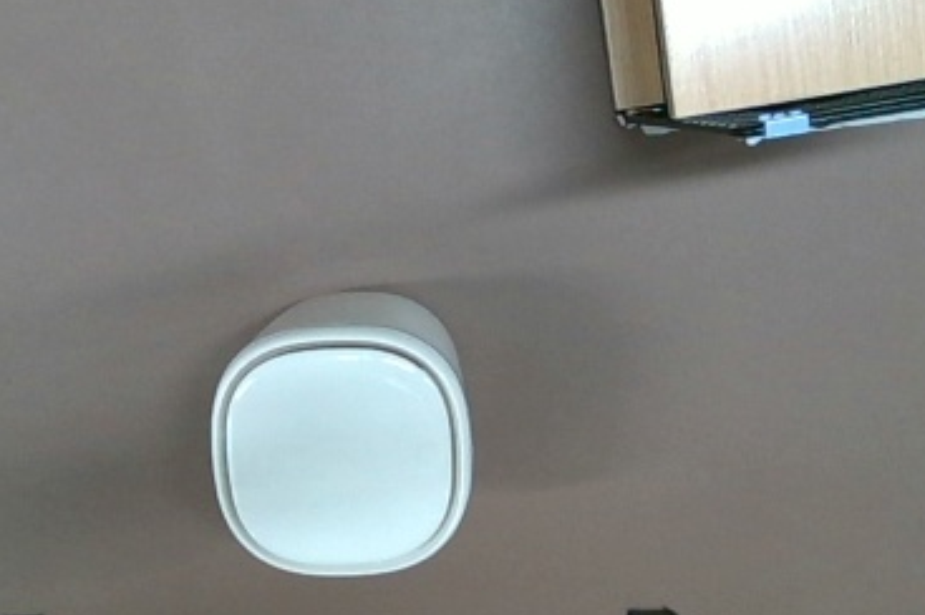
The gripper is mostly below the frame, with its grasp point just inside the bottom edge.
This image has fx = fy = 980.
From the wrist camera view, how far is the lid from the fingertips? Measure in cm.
Around 34.1 cm.

